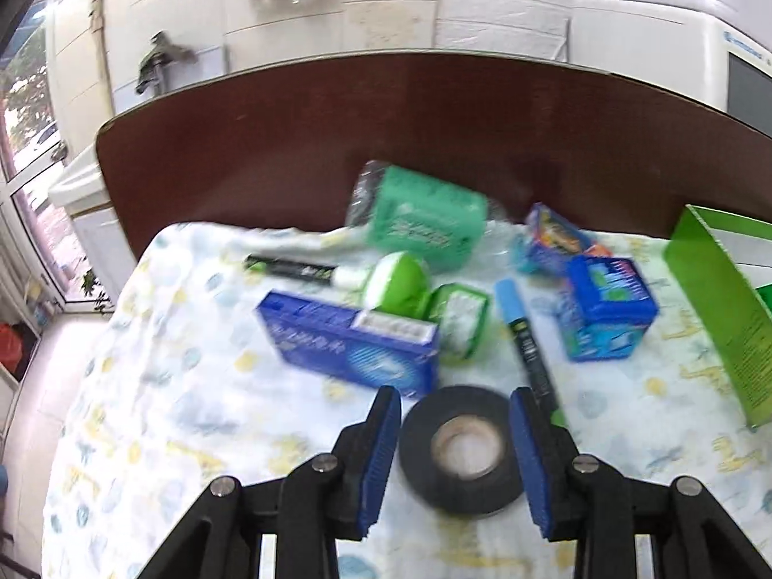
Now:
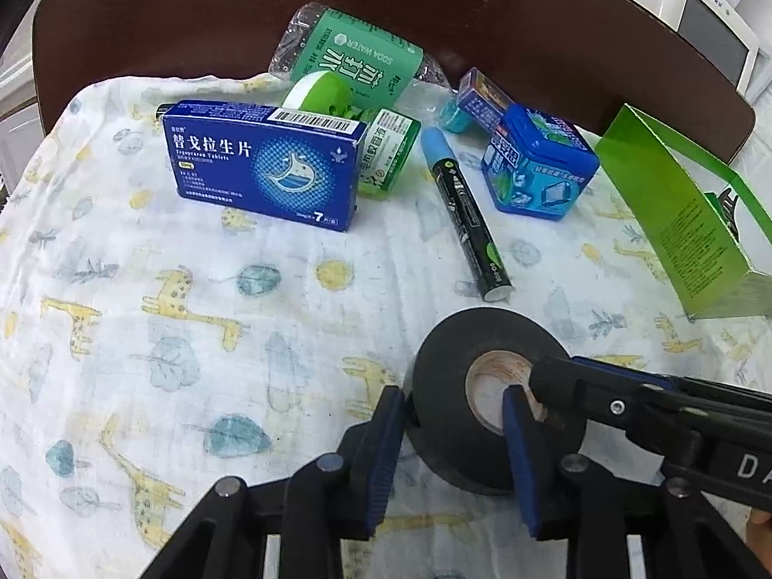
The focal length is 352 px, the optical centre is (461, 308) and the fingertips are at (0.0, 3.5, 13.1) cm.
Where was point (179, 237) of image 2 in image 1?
[289, 404]
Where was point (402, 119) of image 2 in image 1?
[474, 299]
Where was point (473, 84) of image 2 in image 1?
[538, 230]
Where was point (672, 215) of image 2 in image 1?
[736, 326]
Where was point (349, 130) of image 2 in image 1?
[426, 339]
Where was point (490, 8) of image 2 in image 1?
[545, 132]
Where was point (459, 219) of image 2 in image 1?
[532, 384]
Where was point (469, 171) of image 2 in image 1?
[541, 321]
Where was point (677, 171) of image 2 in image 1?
[738, 280]
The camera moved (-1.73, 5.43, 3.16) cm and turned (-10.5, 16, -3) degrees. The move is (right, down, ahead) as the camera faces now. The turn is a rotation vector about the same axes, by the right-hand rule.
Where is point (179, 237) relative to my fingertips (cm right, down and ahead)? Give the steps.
In image 1: (289, 404)
Lens distortion: too large to triangulate
Depth ≈ 12.9 cm
Right of the camera ≈ -13.8 cm
Down from the camera ≈ -3.5 cm
From the fingertips = (right, down, depth) - fingertips = (-13.8, -3.5, 12.9) - (0.0, 3.5, 13.1) = (-13.8, -7.0, -0.2) cm
Would the fingertips close on that exact spot? no
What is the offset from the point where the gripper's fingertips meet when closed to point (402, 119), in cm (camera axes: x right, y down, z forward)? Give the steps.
In image 1: (474, 299)
Lens distortion: too large to triangulate
Depth ≈ 15.9 cm
Right of the camera ≈ -3.0 cm
Down from the camera ≈ -9.6 cm
From the fingertips = (right, down, depth) - fingertips = (-3.0, -9.6, 15.9) - (0.0, 3.5, 13.1) = (-3.0, -13.1, 2.8) cm
Would the fingertips close on that exact spot? no
